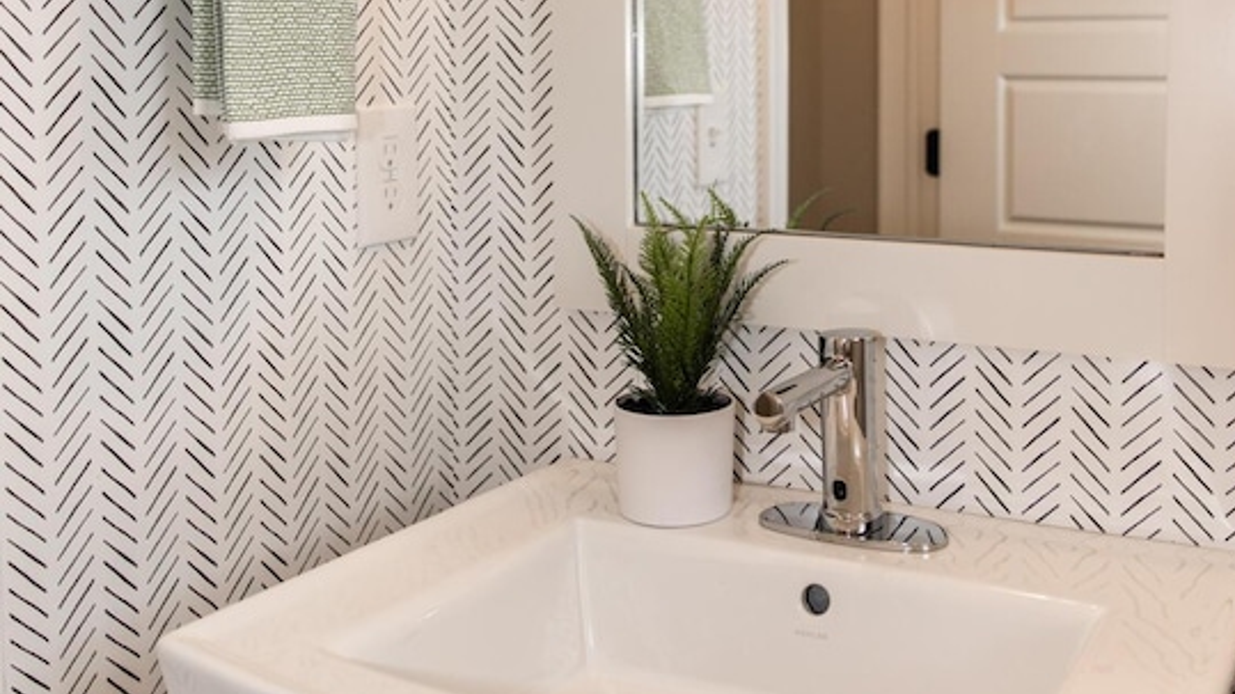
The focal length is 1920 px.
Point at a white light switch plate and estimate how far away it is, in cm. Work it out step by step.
Position in the image: (386, 175)
Edge pixels: (386, 243), (388, 108)
Apparent size = √((388 − 386)² + (243 − 108)²) = 135 px
True size ≈ 11.7 cm
Distance = focal length × true size / apparent size = 1920 × 11.7 / 135 = 166.4 cm
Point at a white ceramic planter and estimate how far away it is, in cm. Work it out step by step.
Position in the image: (674, 466)
Edge pixels: (619, 505), (732, 424)
Apparent size = √((732 − 619)² + (505 − 424)²) = 139 px
True size ≈ 10.6 cm
Distance = focal length × true size / apparent size = 1920 × 10.6 / 139 = 146.4 cm
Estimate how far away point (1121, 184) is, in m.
1.436
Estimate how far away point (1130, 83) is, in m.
1.430
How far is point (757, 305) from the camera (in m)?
1.578
